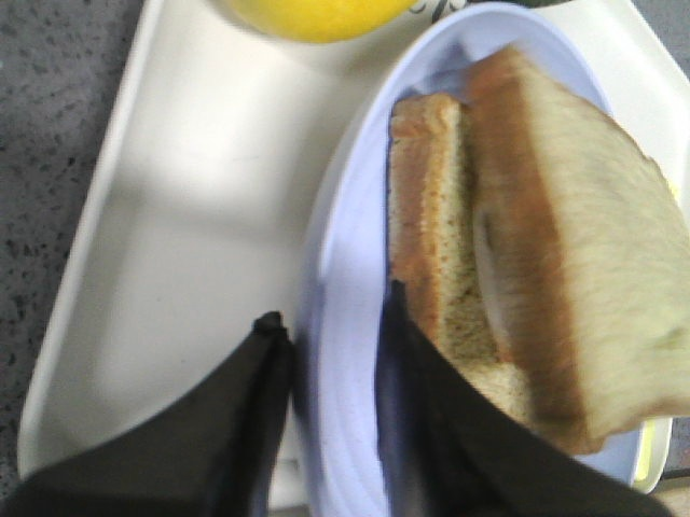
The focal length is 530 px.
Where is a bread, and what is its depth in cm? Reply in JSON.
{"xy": [583, 242], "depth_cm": 15.5}
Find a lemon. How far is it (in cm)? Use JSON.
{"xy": [303, 21], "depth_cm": 13.8}
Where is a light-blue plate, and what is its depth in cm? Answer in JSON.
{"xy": [346, 237], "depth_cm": 16.4}
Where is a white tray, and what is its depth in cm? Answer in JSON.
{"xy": [231, 115], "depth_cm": 15.6}
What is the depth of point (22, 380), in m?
0.124
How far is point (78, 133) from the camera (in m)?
0.130
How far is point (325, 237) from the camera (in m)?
0.139
